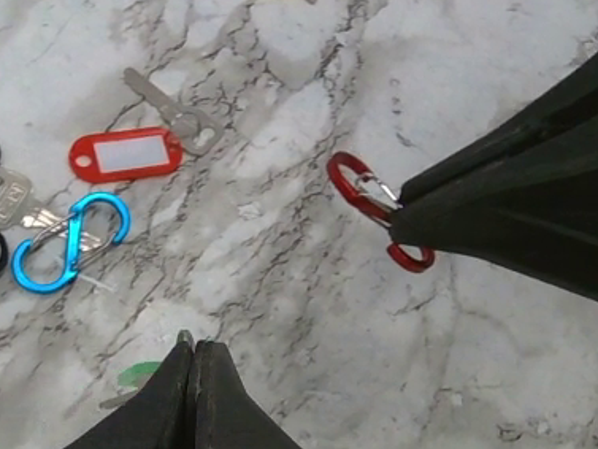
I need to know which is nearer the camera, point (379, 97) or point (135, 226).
point (135, 226)
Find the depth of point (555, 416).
approximately 295 millimetres
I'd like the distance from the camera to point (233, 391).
approximately 105 millimetres
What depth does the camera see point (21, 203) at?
approximately 234 millimetres
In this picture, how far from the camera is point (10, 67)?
approximately 259 millimetres
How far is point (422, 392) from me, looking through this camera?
approximately 272 millimetres
